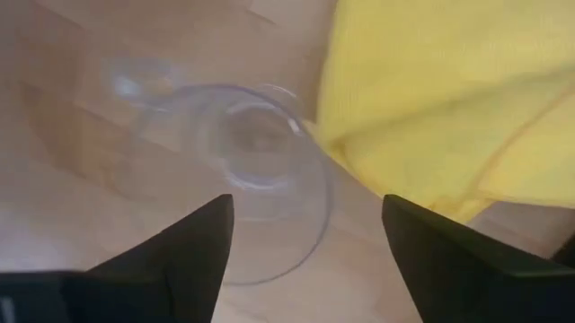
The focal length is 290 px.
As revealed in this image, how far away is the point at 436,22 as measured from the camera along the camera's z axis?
0.138 metres

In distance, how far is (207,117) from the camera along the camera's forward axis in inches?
7.00

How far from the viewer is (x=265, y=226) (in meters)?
0.198

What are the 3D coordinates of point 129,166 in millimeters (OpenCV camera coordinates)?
(-102, 3, 191)

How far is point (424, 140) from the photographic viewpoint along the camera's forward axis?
16.2 centimetres

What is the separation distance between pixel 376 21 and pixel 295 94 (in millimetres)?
57

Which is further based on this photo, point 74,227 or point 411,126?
point 74,227

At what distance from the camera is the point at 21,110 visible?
0.606ft

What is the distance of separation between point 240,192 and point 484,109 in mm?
148

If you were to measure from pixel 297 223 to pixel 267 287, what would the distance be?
5.8 centimetres

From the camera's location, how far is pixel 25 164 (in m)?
0.196

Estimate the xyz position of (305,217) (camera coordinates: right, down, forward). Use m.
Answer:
(0.013, 0.037, 0.194)

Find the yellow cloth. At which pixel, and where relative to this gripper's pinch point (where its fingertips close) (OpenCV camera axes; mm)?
[431, 99], offset (65, -51, 42)

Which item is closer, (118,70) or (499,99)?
(499,99)

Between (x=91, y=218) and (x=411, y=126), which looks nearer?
(x=411, y=126)

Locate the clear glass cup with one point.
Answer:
[235,170]

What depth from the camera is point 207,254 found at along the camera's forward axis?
75 millimetres

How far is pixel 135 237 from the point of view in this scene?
0.681 ft

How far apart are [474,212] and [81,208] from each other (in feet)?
0.860
